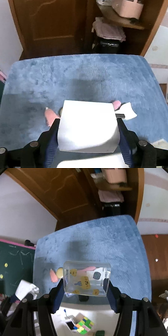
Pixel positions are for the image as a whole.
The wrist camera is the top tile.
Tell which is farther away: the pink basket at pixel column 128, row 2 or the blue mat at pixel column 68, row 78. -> The pink basket, it's more distant.
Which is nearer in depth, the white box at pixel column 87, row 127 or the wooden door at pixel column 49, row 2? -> Closer: the white box
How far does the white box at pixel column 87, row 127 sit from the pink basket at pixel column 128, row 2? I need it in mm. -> About 814 millimetres apart.
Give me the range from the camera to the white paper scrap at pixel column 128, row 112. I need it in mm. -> Somewhere near 347 millimetres.
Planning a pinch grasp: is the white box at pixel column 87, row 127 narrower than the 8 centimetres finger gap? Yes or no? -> Yes.
